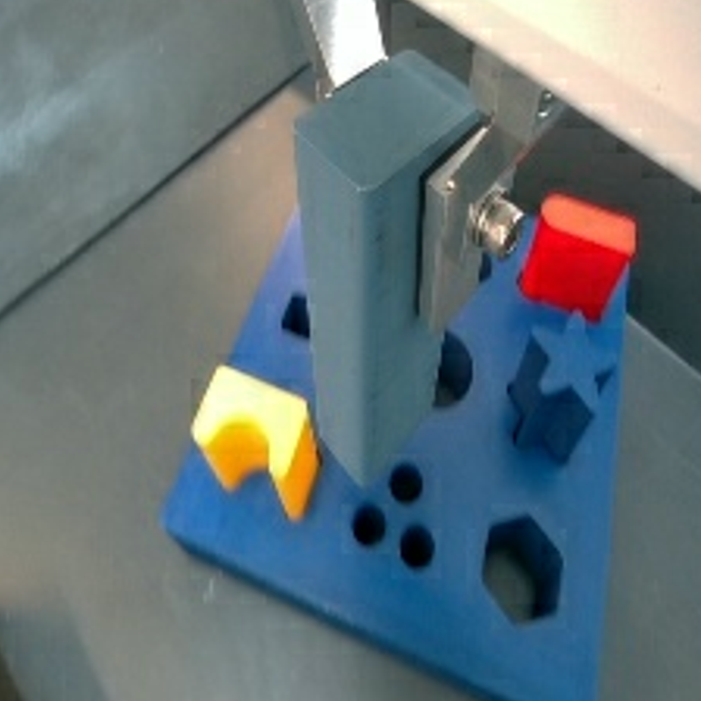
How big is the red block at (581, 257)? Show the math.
Physical span ≈ 5.1 cm
Endpoints: (532, 240), (620, 272)
Span in the image = √((620 − 532)² + (272 − 240)²) = 94 px
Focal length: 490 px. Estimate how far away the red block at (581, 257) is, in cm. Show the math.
Depth = focal length × physical span / span in the image = 490 × 5.1 / 94 = 26.6 cm
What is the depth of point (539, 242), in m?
0.289
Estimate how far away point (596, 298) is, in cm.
29.7
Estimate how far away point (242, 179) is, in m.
0.427
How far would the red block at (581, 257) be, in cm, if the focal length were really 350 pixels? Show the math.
Depth = focal length × physical span / span in the image = 350 × 5.1 / 94 = 19.0 cm
